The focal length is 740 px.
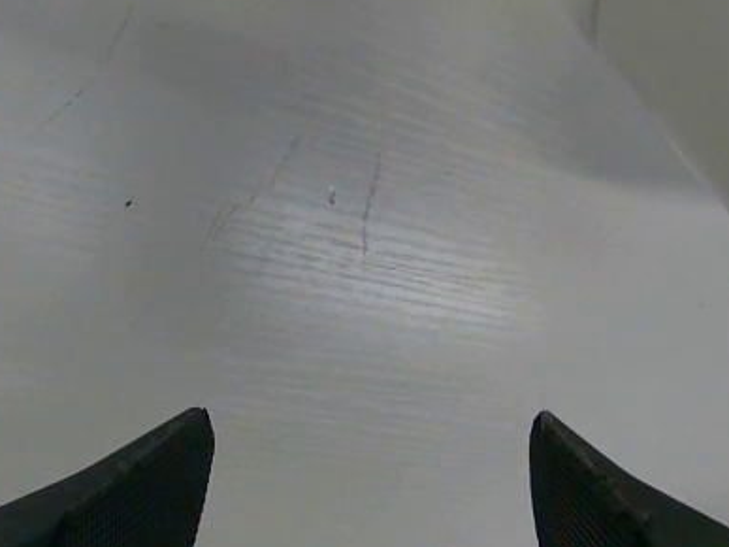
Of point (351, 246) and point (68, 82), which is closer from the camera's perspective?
point (68, 82)

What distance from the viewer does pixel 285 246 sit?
234mm

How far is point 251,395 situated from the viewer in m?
0.263

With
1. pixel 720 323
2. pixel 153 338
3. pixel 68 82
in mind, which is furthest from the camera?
pixel 720 323

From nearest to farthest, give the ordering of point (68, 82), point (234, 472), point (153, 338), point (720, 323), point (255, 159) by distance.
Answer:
point (68, 82)
point (255, 159)
point (153, 338)
point (234, 472)
point (720, 323)

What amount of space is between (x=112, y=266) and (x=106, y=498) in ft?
0.438

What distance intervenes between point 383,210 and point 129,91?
8.3 centimetres

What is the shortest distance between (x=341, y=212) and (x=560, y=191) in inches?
3.10

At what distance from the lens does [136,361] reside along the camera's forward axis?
0.240 meters

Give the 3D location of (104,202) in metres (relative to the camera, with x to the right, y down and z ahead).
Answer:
(-0.071, -0.019, 0.209)

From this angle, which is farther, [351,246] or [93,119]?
[351,246]

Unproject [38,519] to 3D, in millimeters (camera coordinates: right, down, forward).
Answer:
(-39, 30, 88)

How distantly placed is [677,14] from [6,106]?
0.541ft

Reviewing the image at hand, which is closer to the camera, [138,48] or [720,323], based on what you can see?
[138,48]

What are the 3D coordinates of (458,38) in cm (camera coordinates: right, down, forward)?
(2.7, -6.6, 21.6)

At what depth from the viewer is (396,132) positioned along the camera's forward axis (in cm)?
22.6

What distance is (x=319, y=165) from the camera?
223 millimetres

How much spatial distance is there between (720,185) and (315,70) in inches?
4.27

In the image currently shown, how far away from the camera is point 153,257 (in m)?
0.222

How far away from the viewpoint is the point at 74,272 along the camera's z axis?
0.217m

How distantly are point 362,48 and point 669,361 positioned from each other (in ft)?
0.693

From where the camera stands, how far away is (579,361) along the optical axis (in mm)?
310

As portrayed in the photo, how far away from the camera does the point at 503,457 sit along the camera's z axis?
0.330 metres
